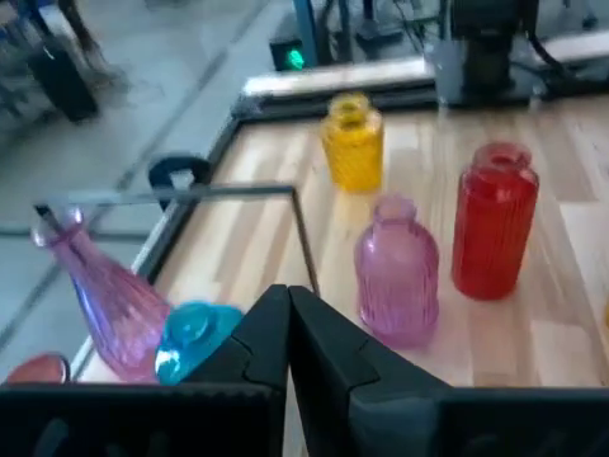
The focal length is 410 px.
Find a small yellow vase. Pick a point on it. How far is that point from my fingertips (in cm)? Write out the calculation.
Where the fingertips would meet: pixel (291, 303), depth ≈ 11.0 cm
Small yellow vase: pixel (354, 122), depth ≈ 45.4 cm
Ahead = object depth - fingertip depth = 45.4 - 11.0 = 34.4 cm
Right of the fingertips ≈ 10.2 cm
Down from the fingertips ≈ -14.0 cm
Total distance = √(ahead² + right² + down²) = √(34.4² + 10.2² + (-14.0)²) = 38.5 cm
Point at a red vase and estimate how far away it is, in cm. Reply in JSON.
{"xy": [497, 179], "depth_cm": 28.1}
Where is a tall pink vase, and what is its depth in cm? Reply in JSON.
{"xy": [126, 310], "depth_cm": 29.2}
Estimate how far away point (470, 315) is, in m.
0.343
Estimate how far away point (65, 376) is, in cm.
22.5
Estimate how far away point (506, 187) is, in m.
0.279
